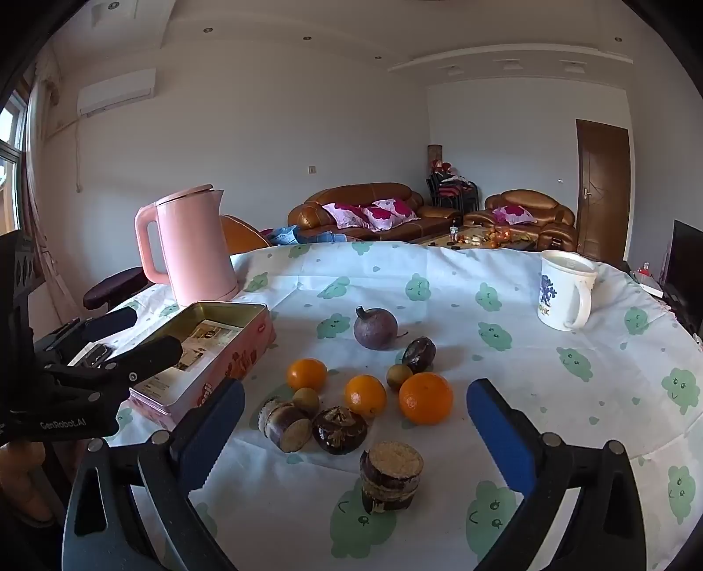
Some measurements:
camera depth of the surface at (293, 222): 2.69 m
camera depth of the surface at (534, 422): 0.19 m
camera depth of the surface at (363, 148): 3.21 m
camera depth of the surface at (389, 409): 0.23 m
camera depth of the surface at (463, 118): 3.44 m
